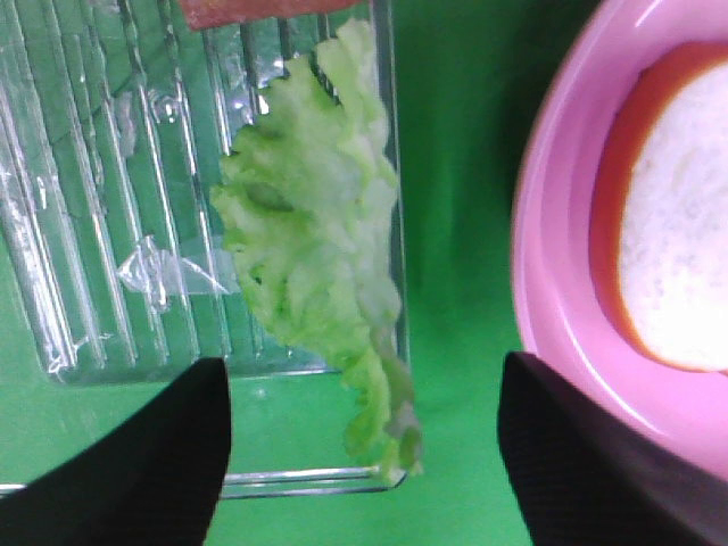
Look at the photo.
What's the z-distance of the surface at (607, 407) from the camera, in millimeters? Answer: 183 millimeters
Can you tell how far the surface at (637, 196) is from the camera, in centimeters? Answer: 15.3 centimeters
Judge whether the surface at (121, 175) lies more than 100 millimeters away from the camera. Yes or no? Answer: yes
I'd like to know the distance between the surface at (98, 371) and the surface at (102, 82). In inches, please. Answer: 3.9 inches
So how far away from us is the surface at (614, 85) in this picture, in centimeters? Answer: 15.5 centimeters
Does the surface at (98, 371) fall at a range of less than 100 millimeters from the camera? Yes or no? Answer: no
